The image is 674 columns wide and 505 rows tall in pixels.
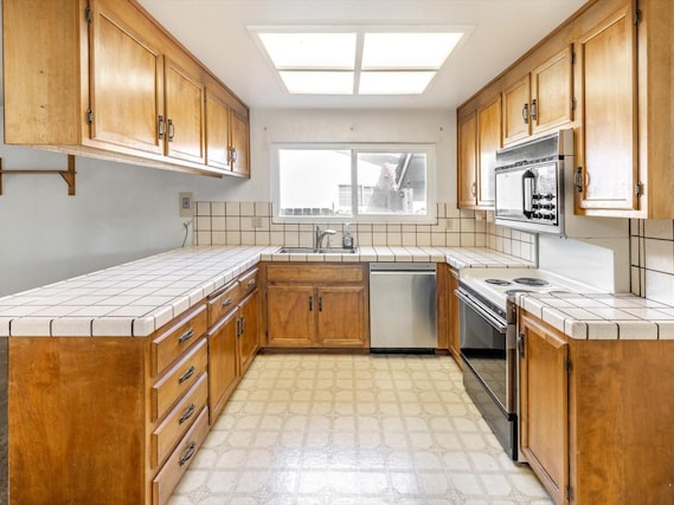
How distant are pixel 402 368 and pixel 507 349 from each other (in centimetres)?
130

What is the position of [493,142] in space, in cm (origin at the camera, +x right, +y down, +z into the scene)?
(116, -82, 302)

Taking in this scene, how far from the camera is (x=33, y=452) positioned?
1496mm

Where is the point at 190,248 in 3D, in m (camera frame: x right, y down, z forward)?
(-1.33, -0.03, 3.72)

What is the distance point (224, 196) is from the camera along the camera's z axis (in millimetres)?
3970

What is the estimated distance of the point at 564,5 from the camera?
188cm

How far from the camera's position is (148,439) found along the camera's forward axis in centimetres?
152

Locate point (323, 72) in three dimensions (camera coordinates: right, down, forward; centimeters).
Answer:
(-9, -122, 277)

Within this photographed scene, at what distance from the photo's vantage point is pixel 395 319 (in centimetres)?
341

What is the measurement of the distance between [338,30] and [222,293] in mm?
1571

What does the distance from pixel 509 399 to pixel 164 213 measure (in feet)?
11.0

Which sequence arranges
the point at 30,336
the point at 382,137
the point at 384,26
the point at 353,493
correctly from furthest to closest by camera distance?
the point at 382,137 > the point at 384,26 > the point at 353,493 > the point at 30,336

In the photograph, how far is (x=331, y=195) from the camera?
4.02 meters

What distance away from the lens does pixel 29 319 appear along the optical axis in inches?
57.4

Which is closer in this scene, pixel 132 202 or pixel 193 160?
pixel 193 160

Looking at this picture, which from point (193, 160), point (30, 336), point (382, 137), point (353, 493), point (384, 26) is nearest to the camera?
point (30, 336)

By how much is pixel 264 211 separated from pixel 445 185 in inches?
69.9

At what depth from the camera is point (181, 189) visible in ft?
12.9

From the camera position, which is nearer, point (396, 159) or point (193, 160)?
point (193, 160)

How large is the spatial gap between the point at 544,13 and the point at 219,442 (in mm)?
2697

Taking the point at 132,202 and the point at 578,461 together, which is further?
the point at 132,202

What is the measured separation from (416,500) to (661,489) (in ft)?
2.92

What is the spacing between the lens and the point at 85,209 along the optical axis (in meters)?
3.94
